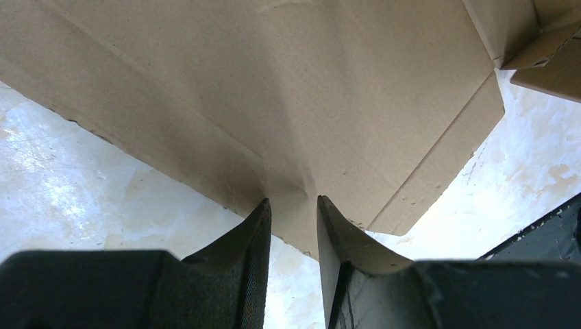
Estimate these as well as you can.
Operator: Compared to the surface at (292, 218), how much farther from the lens is the surface at (444, 154), in m? No need to be exact.
Robot: 0.03
Operator: The surface at (142, 235) closer than 0.26 m to the lens? (Y/N)
Robot: Y
Operator: What depth would a depth sensor at the camera report for the surface at (524, 215), in m? No need to be exact.
Robot: 0.26
Operator: How far away does the surface at (235, 231) sit from the point where this was shot, in m? No need to be exact.
Robot: 0.10
Operator: Give an estimate of the distance between the surface at (235, 231) and the surface at (524, 215). [m] No need to be exact.
Robot: 0.27
Operator: Distance from camera to the surface at (317, 90): does it exceed 0.08 m? (Y/N)
Robot: Y
